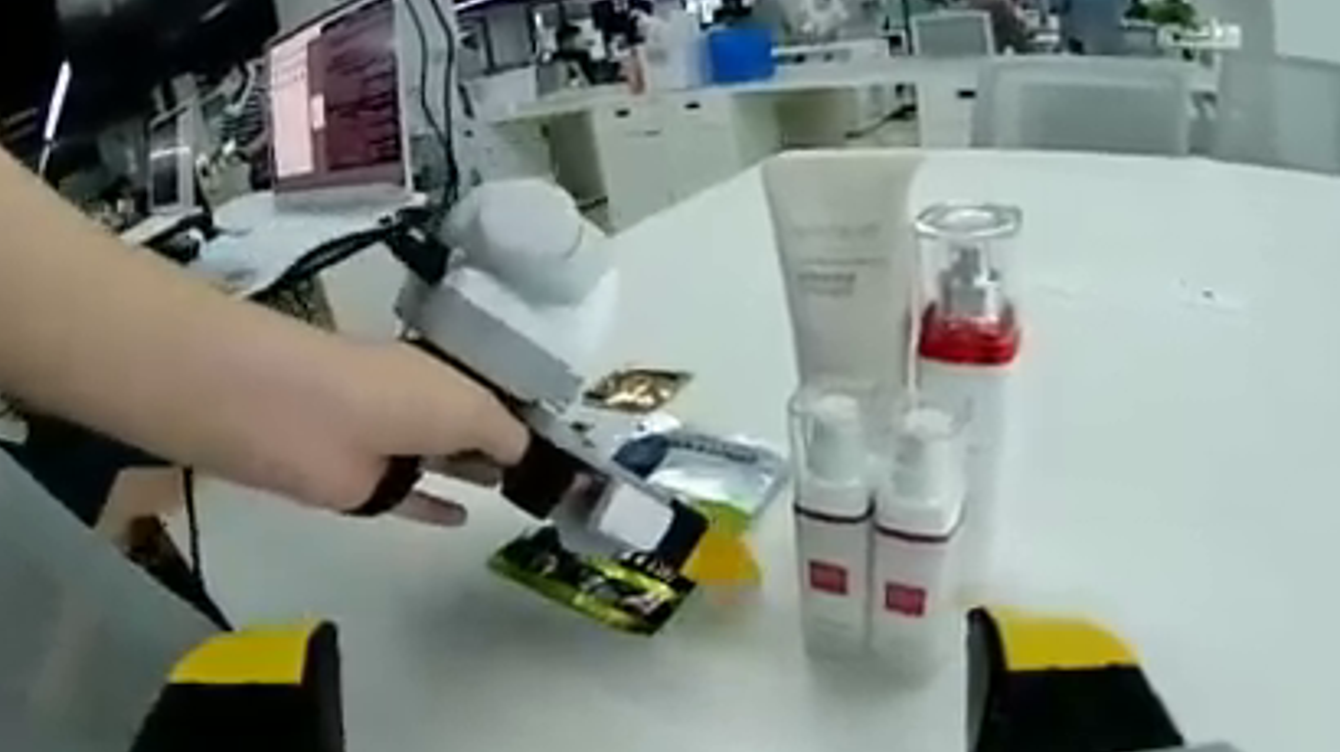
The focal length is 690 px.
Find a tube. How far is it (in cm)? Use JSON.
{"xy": [838, 201], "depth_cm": 24.0}
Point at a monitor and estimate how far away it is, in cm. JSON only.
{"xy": [338, 89], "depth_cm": 70.0}
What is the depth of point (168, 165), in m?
1.276
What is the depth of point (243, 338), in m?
0.187
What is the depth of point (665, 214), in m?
0.957
